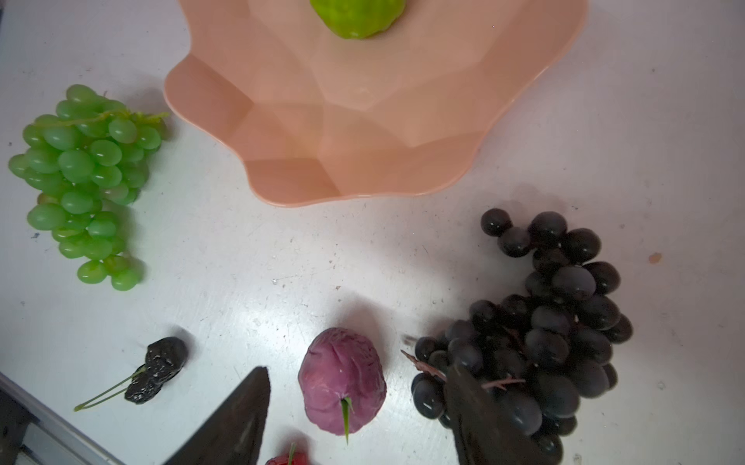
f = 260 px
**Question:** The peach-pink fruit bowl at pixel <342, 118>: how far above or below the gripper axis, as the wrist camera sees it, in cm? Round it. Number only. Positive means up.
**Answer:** 7

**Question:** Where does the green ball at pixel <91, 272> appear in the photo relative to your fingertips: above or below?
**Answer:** Above

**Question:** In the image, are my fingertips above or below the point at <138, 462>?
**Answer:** Above

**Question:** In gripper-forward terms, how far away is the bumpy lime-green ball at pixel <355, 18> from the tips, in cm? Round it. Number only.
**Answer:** 15

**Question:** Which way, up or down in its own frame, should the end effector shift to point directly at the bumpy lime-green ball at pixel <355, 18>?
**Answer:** up

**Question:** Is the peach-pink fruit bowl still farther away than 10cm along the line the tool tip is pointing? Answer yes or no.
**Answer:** Yes

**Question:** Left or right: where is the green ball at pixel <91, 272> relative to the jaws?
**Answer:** left

